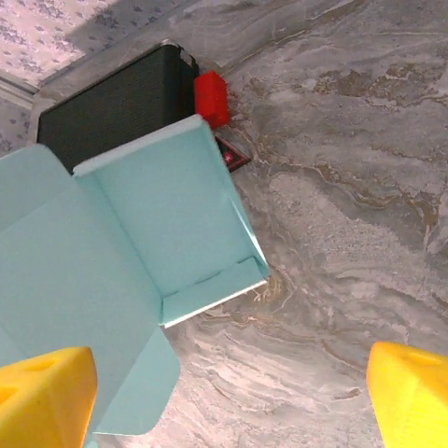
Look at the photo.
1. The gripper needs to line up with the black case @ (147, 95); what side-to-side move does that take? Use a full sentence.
The left-right offset of the black case with respect to the end effector is 4 in to the left.
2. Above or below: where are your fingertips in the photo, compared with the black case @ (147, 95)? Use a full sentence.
The fingertips appear below the black case @ (147, 95) in the photo.
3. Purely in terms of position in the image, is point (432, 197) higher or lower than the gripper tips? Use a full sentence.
In the image, point (432, 197) appears higher than the gripper tips.
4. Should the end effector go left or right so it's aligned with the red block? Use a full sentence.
Relative to my fingers, the red block is on my left.
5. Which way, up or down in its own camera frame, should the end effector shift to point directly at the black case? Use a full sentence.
In image space, the end effector points at the black case after moving up.
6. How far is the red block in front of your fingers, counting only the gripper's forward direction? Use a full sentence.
The red block lies ahead of the gripper tips, along the gripper axis, by 16 in.
